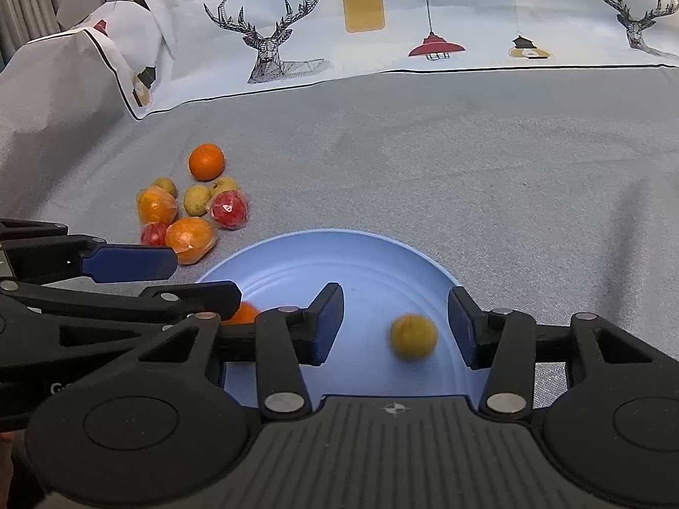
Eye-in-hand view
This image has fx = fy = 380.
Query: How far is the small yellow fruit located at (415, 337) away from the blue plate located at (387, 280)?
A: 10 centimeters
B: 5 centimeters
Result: B
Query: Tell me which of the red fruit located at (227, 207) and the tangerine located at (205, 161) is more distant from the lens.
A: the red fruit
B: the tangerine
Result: B
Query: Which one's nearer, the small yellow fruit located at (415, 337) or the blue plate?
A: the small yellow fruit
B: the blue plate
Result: A
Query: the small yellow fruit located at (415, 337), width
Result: 3 centimeters
